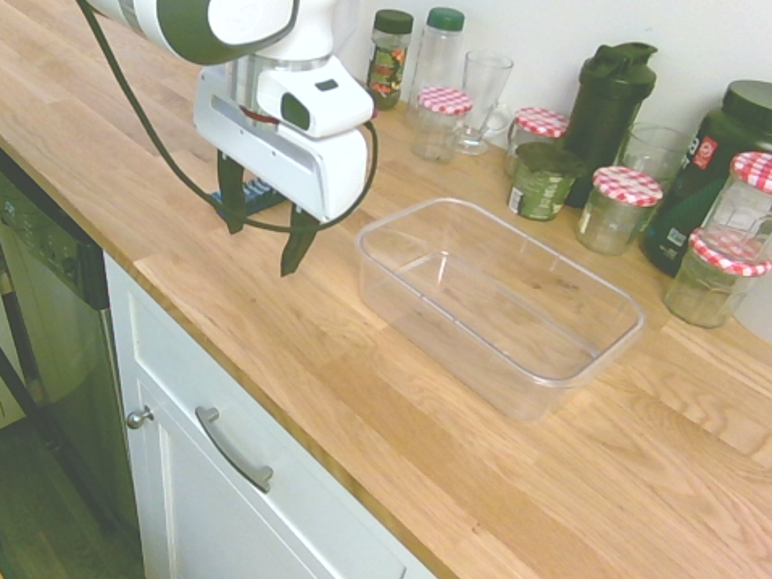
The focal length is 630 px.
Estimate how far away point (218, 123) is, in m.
0.60
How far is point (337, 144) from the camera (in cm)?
50.0
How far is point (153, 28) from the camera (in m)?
0.41
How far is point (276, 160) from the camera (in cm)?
55.4
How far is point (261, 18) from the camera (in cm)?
41.9
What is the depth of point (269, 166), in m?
0.56
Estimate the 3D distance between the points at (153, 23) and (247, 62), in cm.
10.1
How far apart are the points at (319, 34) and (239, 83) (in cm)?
7.6
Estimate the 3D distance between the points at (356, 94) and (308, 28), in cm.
6.5
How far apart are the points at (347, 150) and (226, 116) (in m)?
0.14
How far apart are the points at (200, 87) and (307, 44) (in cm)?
15.1
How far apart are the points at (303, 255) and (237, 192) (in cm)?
9.6
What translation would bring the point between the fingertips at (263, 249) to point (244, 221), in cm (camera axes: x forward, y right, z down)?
1.9, -2.2, -3.0
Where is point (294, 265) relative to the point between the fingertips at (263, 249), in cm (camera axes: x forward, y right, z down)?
-3.5, 3.3, 1.7
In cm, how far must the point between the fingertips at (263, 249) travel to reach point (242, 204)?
5.2
